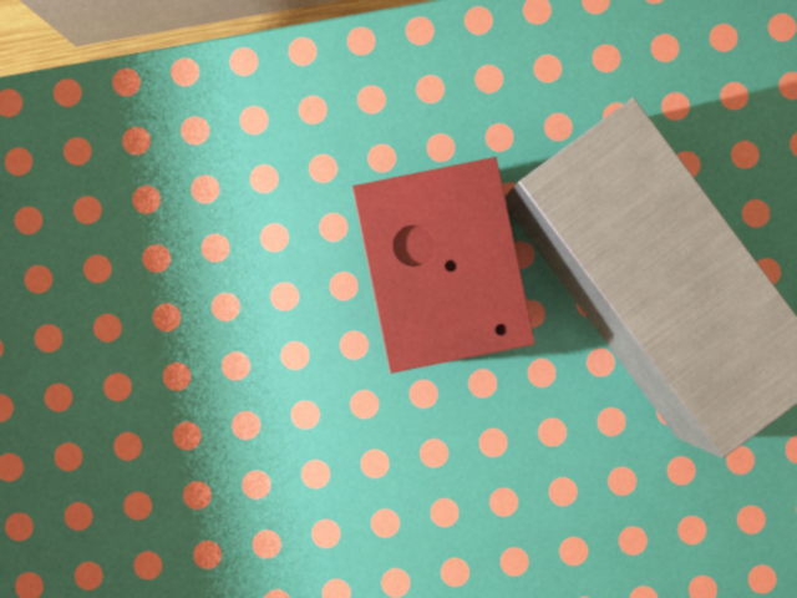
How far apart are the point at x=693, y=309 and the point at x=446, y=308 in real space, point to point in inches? 5
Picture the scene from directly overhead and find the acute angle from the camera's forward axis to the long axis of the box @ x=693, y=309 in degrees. 38
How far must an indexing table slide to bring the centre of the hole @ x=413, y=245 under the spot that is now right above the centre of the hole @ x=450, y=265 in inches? 1
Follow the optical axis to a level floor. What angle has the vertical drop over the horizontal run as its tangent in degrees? 89
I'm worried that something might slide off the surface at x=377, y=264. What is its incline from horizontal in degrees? 0
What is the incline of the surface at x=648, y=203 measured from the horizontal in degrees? 0
